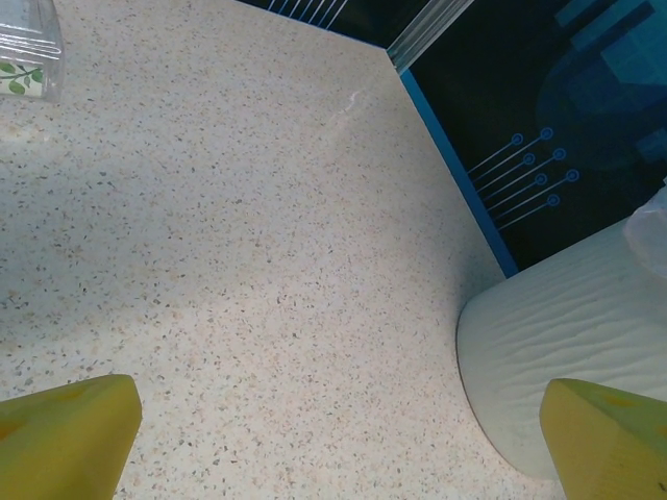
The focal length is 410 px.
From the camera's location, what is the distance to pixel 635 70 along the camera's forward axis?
1.690 ft

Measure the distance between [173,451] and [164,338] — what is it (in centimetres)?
7.1

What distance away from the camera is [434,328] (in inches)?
17.60

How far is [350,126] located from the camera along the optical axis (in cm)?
52.8

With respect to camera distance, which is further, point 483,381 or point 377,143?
point 377,143

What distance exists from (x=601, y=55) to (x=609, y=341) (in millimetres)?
420

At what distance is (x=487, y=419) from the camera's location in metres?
0.41

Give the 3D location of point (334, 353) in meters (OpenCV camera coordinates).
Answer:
(0.001, 0.090, 0.352)

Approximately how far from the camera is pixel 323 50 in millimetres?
572

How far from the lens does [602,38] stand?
0.53 meters

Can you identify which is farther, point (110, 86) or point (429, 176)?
point (429, 176)

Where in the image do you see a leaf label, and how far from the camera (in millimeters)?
[19,79], 260 millimeters

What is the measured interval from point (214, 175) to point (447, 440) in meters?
0.33

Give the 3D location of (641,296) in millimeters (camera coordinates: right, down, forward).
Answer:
(237, 36, 309)

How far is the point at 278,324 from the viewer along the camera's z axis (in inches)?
13.07

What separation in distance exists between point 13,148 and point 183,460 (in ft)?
0.77

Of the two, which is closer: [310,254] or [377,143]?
[310,254]

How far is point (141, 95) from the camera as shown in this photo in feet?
1.15
